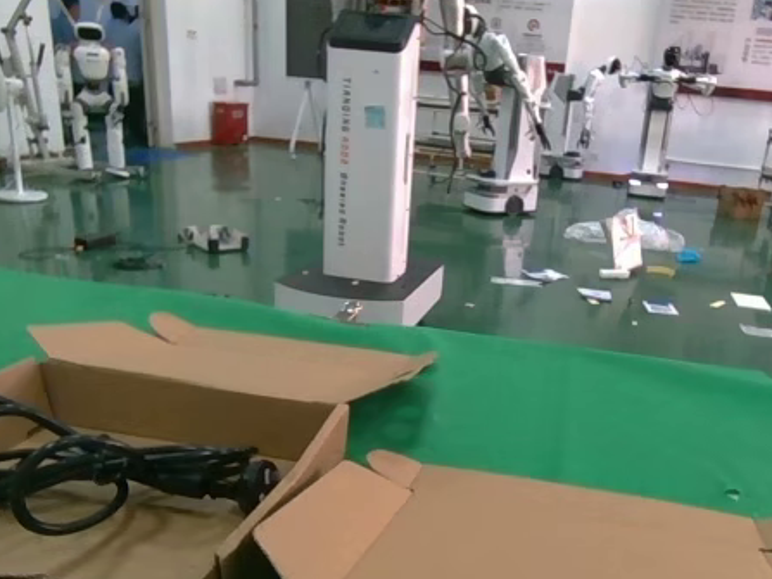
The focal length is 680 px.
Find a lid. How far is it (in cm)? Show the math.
Pixel: (230, 363)
Edges: (37, 341), (392, 382)
Size in pixels = √((392 - 37)² + (382 - 341)²) = 357 px
Actual size ≈ 28.1 cm
Depth = focal length · actual size / size in pixels = 680 · 28.1 / 357 = 53.5 cm
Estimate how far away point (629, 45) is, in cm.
644.3
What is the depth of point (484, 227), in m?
5.123
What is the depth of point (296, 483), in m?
0.386
